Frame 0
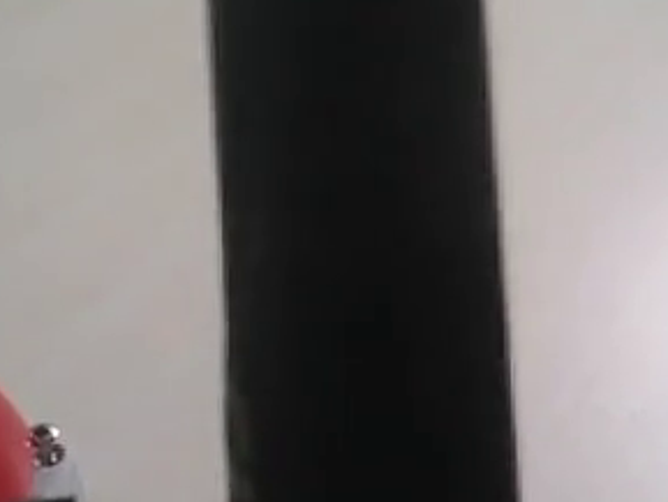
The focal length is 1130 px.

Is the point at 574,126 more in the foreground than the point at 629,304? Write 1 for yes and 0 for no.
0
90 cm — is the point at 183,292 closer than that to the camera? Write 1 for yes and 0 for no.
1
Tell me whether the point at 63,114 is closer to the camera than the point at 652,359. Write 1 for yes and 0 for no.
0
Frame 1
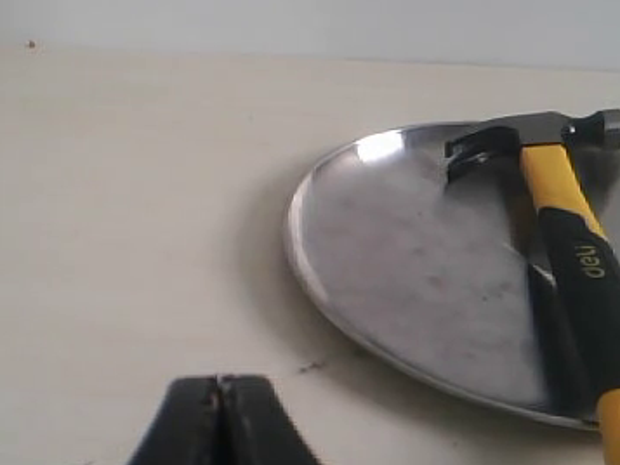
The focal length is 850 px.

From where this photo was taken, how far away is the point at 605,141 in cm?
54.6 cm.
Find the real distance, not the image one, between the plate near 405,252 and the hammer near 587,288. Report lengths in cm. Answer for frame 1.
10.3 cm.
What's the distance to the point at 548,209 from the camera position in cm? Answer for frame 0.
43.8 cm.
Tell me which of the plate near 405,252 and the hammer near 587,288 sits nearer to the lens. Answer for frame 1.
The hammer.
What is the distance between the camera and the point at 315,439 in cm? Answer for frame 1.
36.1 cm.
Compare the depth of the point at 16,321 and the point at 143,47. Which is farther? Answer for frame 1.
The point at 143,47.
